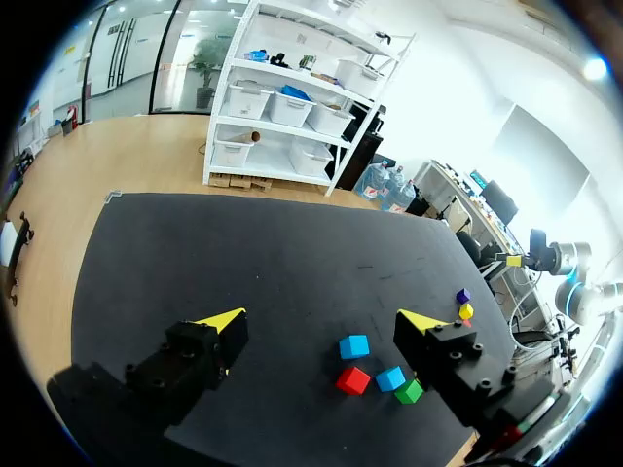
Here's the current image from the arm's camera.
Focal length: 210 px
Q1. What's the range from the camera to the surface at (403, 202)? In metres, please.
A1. 2.022 metres

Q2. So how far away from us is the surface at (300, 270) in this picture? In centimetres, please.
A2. 33.9 centimetres

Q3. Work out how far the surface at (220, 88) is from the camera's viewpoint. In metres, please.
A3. 0.882 metres

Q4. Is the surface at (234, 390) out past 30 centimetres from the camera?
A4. no

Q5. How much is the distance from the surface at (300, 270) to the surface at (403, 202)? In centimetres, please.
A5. 196.0 centimetres

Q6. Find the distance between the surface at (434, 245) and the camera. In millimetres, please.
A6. 621 millimetres

